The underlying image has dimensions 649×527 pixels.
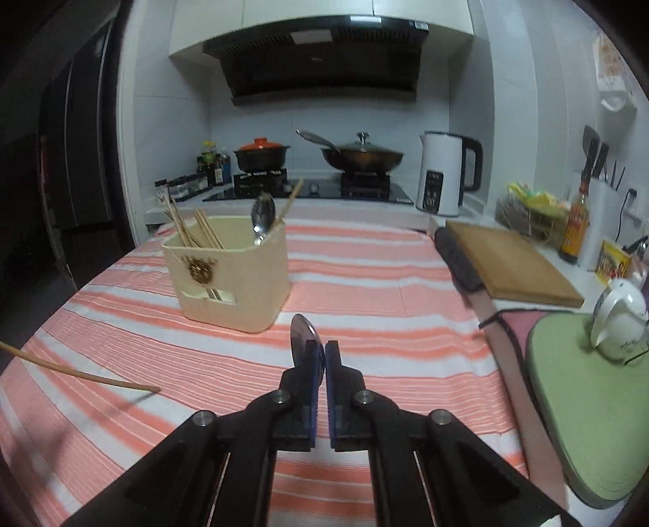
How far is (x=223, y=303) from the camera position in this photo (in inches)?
12.43

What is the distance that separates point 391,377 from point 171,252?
322mm

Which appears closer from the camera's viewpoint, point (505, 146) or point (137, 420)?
point (137, 420)

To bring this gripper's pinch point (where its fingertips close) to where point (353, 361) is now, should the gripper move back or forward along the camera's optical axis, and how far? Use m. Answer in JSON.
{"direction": "forward", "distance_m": 0.158}

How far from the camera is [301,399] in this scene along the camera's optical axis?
8.1 centimetres

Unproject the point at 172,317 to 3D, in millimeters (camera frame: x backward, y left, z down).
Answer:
(-354, 242, 60)

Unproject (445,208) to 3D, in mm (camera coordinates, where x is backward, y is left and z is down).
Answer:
(-627, -358, -203)

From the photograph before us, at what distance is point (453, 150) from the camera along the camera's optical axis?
21.51 inches

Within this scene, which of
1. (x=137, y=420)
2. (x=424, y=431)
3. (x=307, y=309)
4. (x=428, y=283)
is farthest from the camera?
(x=428, y=283)

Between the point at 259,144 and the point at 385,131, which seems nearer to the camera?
the point at 259,144

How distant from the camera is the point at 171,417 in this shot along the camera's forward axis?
0.676ft

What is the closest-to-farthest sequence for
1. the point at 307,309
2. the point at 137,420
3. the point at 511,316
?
the point at 137,420 → the point at 511,316 → the point at 307,309

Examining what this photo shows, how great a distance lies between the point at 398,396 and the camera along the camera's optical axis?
0.789 ft

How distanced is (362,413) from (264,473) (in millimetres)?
39

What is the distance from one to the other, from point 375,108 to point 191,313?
3.902 ft

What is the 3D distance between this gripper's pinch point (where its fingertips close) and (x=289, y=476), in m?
0.144

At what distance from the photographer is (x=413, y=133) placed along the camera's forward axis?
1.011 m

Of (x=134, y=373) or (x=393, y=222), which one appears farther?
(x=393, y=222)

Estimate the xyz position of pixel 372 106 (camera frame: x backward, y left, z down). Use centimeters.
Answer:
(-97.9, -25.2, -84.9)

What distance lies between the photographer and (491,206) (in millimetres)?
670

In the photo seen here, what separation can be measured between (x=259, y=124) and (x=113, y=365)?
1.272 metres

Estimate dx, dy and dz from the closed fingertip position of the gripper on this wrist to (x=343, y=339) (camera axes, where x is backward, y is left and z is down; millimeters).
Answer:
(-192, -30, 41)

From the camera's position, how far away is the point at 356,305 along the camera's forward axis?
0.382m

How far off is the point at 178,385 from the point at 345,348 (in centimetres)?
21.5

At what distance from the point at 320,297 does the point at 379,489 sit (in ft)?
1.180

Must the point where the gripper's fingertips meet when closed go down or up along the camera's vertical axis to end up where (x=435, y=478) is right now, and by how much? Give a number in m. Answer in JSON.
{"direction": "down", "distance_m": 0.021}

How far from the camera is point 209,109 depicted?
3.460ft
